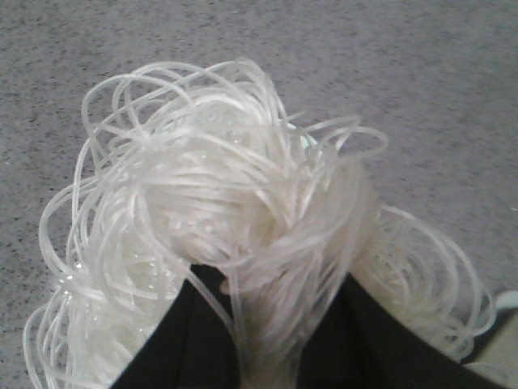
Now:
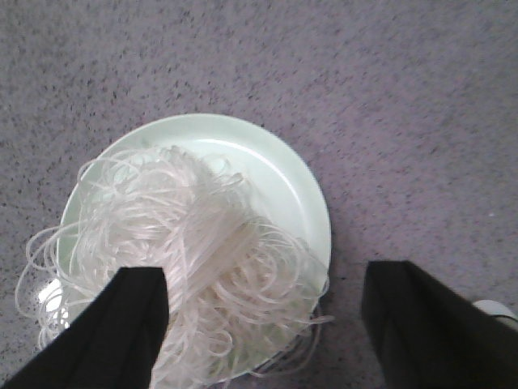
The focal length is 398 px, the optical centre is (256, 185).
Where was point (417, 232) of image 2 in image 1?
[441, 226]
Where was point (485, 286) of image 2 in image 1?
[510, 277]
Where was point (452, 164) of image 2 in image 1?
[471, 160]
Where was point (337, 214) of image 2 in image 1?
hidden
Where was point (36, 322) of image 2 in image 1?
hidden
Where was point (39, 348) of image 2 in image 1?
hidden
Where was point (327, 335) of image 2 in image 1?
hidden
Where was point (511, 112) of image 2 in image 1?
out of view
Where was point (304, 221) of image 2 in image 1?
hidden
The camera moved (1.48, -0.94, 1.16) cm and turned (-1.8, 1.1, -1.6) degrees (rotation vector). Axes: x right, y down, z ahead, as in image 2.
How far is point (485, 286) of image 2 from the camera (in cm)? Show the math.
Same point in image 1: (510, 277)
Lens distortion: small
With the camera's turn undone = (510, 277) rotated by (1.8, -1.1, 1.6) degrees = (495, 270)
Shift in y = 270 − 286 = -16 px
Pixels from centre = 270 − 185 = 85 px
Depth = (focal length × move down − pixels from centre × move ahead) / shift = (398 × (-0.94) − 85 × 1.16) / (-16) = (-374.12 − 98.6) / (-16) = -472.72 / (-16) = 29.5 cm
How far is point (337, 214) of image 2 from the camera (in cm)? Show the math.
Same point in image 1: hidden, so can't triangulate
Estimated depth ≈ 30.7 cm
